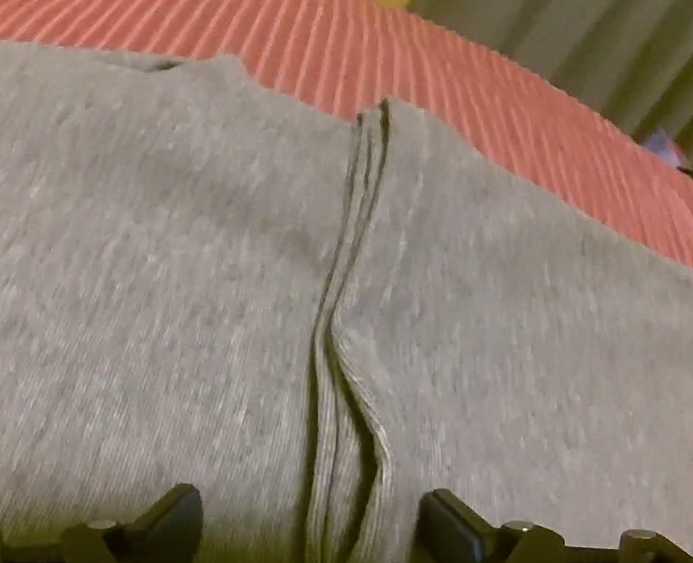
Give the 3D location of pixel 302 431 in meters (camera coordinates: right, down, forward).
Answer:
(-0.012, 0.042, 0.153)

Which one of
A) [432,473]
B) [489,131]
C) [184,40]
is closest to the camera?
[432,473]

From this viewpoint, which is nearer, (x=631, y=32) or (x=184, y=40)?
(x=184, y=40)

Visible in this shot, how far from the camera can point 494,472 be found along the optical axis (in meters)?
0.170

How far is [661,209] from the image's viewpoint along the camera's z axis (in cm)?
45.6

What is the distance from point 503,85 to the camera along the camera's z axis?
1.524 feet

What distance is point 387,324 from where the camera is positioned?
0.185 meters

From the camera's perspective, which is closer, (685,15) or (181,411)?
(181,411)

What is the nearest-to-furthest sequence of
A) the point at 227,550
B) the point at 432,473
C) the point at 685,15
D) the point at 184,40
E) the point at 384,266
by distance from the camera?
the point at 227,550 → the point at 432,473 → the point at 384,266 → the point at 184,40 → the point at 685,15

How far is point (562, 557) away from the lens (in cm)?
8.5

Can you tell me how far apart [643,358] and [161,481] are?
23.1 centimetres

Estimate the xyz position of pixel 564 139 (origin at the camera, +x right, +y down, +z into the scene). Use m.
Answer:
(0.186, -0.127, 0.443)

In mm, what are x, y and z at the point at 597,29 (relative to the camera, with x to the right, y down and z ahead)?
(556, -577, 1058)

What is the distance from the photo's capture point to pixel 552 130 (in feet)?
1.454

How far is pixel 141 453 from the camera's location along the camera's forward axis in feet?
0.450

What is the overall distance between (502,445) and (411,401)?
3.9 cm

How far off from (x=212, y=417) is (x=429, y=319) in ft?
0.283

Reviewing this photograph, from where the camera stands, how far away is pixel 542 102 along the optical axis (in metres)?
0.484

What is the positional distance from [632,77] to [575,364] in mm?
1192

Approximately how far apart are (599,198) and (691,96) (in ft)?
3.388

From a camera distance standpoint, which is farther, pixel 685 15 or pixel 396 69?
pixel 685 15

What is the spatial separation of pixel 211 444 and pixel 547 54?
1231 millimetres

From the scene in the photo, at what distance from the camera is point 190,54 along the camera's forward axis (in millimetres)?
304
